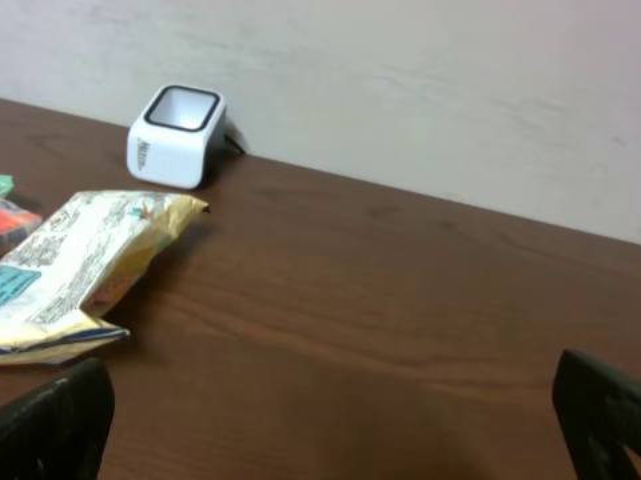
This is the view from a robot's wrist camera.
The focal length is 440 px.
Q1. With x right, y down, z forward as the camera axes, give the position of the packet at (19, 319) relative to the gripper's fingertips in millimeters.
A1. -175, 12, 150

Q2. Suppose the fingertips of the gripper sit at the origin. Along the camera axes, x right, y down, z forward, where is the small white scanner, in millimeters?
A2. -166, -152, 389

